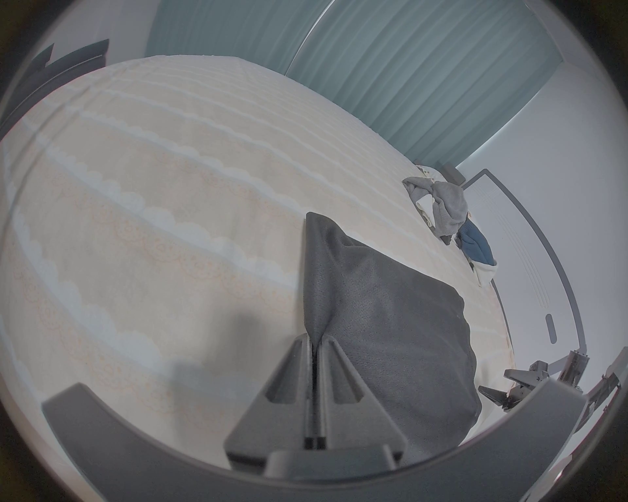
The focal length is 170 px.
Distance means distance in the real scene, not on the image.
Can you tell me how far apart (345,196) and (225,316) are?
0.203 m

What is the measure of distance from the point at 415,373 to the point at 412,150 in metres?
1.755

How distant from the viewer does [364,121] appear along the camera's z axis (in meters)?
1.138

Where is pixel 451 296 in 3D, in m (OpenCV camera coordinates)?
(0.245, 0.080, 0.243)

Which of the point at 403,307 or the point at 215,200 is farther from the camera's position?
the point at 403,307

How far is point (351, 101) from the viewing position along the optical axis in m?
1.029

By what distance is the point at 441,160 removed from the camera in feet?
4.252

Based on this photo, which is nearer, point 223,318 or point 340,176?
point 223,318

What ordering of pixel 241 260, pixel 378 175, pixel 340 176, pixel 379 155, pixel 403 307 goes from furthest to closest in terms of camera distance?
pixel 379 155
pixel 378 175
pixel 340 176
pixel 403 307
pixel 241 260

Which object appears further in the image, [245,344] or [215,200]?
[215,200]

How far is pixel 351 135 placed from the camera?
1.577ft

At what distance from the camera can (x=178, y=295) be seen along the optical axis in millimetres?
80

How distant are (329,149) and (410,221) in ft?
0.725

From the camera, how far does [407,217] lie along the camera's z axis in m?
0.327

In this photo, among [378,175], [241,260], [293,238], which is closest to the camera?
[241,260]

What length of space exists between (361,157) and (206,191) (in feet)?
1.264

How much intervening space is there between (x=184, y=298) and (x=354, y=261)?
0.445 ft

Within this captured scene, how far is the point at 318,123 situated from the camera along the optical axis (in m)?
0.368

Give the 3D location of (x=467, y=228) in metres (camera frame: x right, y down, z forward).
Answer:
(0.585, -0.086, 0.500)

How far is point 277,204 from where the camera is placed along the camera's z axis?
156 millimetres

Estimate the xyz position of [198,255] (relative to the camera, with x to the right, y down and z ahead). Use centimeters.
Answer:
(-7.4, 0.2, 9.7)

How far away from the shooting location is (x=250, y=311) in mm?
98

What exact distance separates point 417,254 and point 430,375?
190mm
